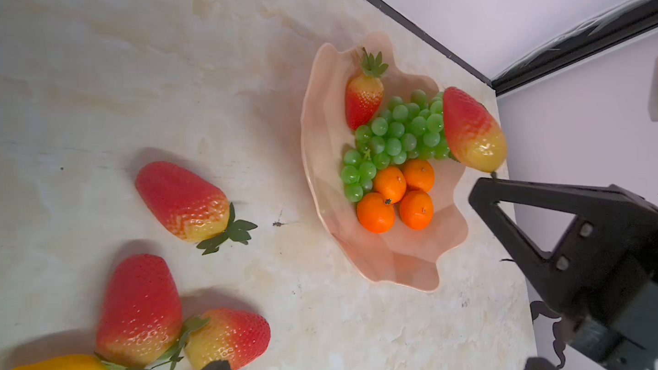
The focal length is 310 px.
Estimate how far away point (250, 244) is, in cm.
25.3
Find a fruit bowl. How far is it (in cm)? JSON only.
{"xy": [399, 255], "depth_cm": 33.7}
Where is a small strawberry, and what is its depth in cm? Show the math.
Location: (234, 337)
Endpoints: (188, 339), (269, 339)
Span in pixels = 269 − 188 = 81 px
Physical span ≈ 5.4 cm
Distance from the camera = focal length × physical span / span in pixels = 310 × 5.4 / 81 = 20.7 cm
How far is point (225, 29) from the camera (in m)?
0.27
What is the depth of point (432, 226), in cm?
38.3
